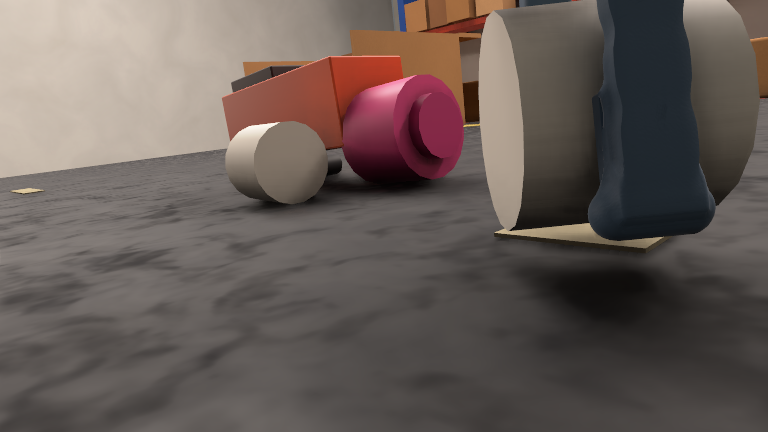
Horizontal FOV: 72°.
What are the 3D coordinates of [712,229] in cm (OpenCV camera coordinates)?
(14.4, 0.6, 23.1)

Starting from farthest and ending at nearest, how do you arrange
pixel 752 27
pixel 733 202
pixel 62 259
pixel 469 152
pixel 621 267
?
pixel 752 27
pixel 469 152
pixel 62 259
pixel 733 202
pixel 621 267

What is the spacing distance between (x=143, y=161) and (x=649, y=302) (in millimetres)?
1816

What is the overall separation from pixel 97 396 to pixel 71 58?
374.1 cm

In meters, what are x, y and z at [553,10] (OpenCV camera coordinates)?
(0.053, -0.064, 0.164)

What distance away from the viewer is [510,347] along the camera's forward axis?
141 millimetres

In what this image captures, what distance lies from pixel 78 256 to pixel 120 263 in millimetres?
52

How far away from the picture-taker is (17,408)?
137 millimetres

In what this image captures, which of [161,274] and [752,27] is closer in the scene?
[161,274]

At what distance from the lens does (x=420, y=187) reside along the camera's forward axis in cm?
45.6

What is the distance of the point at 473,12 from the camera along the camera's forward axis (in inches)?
132.18

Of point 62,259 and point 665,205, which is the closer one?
point 665,205

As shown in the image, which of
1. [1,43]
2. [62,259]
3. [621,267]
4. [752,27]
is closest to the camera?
[621,267]

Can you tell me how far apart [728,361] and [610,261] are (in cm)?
8.3

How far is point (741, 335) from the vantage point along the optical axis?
0.439ft

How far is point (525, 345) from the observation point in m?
0.141

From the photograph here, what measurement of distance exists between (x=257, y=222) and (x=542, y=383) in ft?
0.923

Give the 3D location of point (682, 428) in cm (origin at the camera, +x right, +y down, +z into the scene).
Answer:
(5.7, 4.0, 10.0)

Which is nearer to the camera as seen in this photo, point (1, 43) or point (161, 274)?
point (161, 274)

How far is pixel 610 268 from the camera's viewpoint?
0.195 m

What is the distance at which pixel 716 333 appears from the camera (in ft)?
0.447

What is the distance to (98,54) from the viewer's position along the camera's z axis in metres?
3.337

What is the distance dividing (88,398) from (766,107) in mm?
1239
